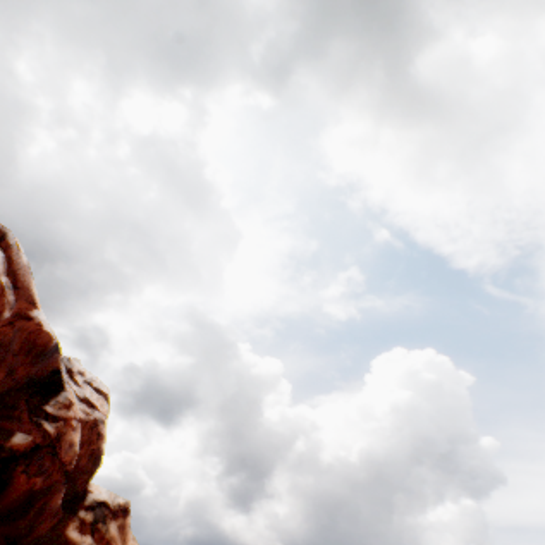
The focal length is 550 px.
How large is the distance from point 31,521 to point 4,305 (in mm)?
4384

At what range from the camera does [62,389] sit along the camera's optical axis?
12.2 meters

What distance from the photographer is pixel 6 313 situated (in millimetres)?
9173

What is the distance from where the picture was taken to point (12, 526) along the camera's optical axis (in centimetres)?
970

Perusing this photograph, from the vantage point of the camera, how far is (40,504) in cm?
1014

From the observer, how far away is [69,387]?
12.8 metres

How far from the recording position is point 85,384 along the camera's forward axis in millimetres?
14385

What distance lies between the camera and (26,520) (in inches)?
390

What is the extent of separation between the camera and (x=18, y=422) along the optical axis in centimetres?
1000

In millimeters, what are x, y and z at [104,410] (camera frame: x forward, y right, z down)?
(14472, -4565, 3845)

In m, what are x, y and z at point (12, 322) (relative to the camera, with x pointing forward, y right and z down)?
(9.61, -4.59, 0.96)

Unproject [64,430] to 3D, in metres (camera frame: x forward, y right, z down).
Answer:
(11.07, -4.34, 3.39)

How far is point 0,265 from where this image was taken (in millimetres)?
8896
